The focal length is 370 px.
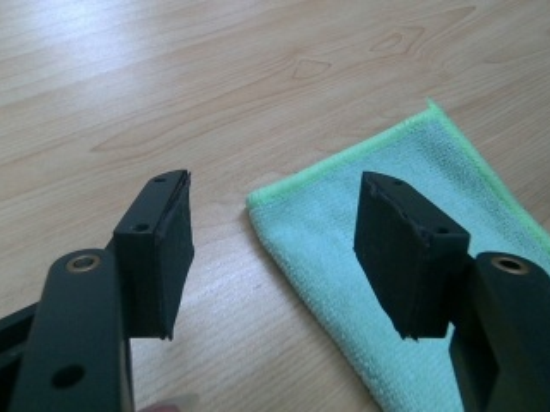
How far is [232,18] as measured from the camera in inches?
9.84

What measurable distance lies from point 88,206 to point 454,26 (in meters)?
0.298

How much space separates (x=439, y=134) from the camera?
0.649 ft

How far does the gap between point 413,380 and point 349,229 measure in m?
0.065

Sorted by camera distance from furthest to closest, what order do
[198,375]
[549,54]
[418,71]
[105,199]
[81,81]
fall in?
[549,54] → [418,71] → [81,81] → [105,199] → [198,375]

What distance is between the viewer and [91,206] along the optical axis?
6.30 inches

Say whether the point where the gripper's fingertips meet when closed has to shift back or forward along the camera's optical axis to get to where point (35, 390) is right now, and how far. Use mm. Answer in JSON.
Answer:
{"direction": "back", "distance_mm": 66}

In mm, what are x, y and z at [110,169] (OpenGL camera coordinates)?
(-78, 17, -172)

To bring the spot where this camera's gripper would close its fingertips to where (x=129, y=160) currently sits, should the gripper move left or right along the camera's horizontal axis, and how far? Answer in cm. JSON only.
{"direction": "left", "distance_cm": 7.3}

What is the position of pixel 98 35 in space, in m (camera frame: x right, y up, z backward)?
(-0.106, 0.103, -0.216)

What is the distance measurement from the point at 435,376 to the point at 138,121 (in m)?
0.178

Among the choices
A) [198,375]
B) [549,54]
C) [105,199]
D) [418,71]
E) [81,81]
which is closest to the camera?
[198,375]

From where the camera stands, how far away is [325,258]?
162 mm

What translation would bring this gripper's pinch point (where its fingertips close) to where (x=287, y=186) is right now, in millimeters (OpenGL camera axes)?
(3, 11, -58)

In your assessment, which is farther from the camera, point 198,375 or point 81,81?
point 81,81

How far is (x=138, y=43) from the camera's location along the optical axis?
8.64 inches

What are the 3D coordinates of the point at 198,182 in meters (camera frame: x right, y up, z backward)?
(-0.037, 0.011, -0.178)

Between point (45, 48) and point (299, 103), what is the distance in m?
0.148

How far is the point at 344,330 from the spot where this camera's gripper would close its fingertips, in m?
0.064

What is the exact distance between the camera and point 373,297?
6.19 inches

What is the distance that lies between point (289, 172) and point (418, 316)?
0.128m

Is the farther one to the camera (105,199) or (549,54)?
(549,54)

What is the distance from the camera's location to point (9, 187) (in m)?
0.156

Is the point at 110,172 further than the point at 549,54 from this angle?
No

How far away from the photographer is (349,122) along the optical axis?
220 mm

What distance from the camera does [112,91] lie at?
0.196 meters
